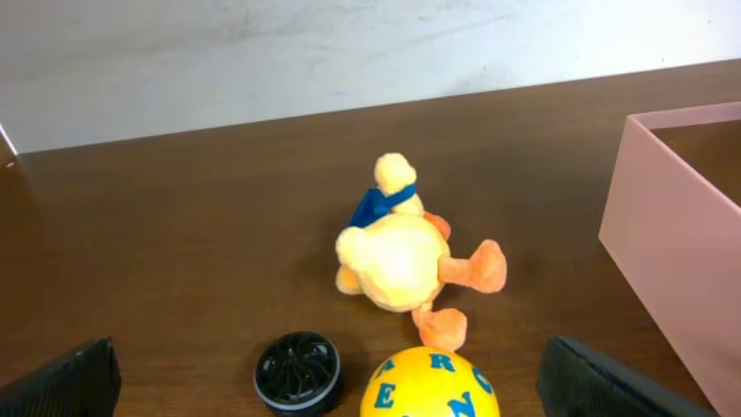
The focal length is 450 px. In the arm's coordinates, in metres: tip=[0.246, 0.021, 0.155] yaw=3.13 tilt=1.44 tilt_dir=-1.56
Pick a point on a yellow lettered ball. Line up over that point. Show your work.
Yellow lettered ball: pixel (429, 403)
Spot straight below the gripper: below the picture
Error right in the picture: about 0.029 m
Error up in the picture: about 0.059 m
Picture right, in the arm's axes = (cos(yaw), sin(yaw)) = (cos(3.13), sin(3.13)) = (-1.000, 0.012)
Picture up, in the arm's axes = (-sin(yaw), cos(yaw)) = (-0.012, -1.000)
Move = error right * picture right + error up * picture up = 0.029 * (-1.000, 0.012) + 0.059 * (-0.012, -1.000) = (-0.030, -0.059) m
Goal = tip + move = (0.246, 0.021) + (-0.030, -0.059) = (0.216, -0.038) m
Distance to move = sqrt((-0.030)^2 + (-0.059)^2) = 0.066 m
Lined up to begin with (within 0.02 m)? 0.066 >= 0.02, so no
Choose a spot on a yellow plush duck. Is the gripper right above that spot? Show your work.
Yellow plush duck: pixel (399, 266)
Spot straight below the gripper: below the picture
Error right in the picture: about 0.026 m
Error up in the picture: about 0.154 m
Picture right, in the arm's axes = (cos(yaw), sin(yaw)) = (cos(3.13), sin(3.13)) = (-1.000, 0.012)
Picture up, in the arm's axes = (-sin(yaw), cos(yaw)) = (-0.012, -1.000)
Move = error right * picture right + error up * picture up = 0.026 * (-1.000, 0.012) + 0.154 * (-0.012, -1.000) = (-0.028, -0.154) m
Goal = tip + move = (0.246, 0.021) + (-0.028, -0.154) = (0.218, -0.133) m
Distance to move = sqrt((-0.028)^2 + (-0.154)^2) = 0.157 m
Lined up (within 0.02 m)? 0.157 >= 0.02, so no
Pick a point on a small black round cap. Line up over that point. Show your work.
Small black round cap: pixel (297, 375)
Spot straight below the gripper: below the picture
Error right in the picture: about -0.041 m
Error up in the picture: about 0.100 m
Picture right, in the arm's axes = (cos(yaw), sin(yaw)) = (cos(3.13), sin(3.13)) = (-1.000, 0.012)
Picture up, in the arm's axes = (-sin(yaw), cos(yaw)) = (-0.012, -1.000)
Move = error right * picture right + error up * picture up = -0.041 * (-1.000, 0.012) + 0.100 * (-0.012, -1.000) = (0.040, -0.100) m
Goal = tip + move = (0.246, 0.021) + (0.040, -0.100) = (0.286, -0.079) m
Distance to move = sqrt(0.040^2 + (-0.100)^2) = 0.108 m
Lined up to begin with (within 0.02 m)? 0.108 >= 0.02, so no
